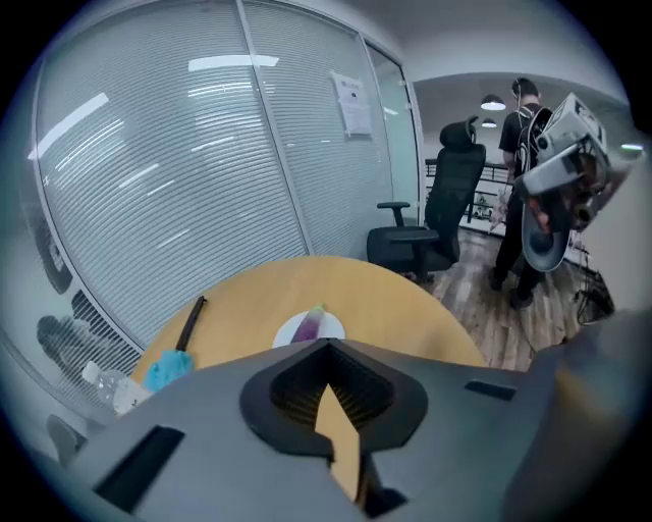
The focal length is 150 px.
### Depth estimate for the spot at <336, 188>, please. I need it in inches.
Its depth is about 37.6 in.

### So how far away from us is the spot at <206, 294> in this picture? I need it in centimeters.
59.7 cm or so.

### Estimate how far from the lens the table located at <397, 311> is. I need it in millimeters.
The camera is 328 mm from the table located at <397, 311>.

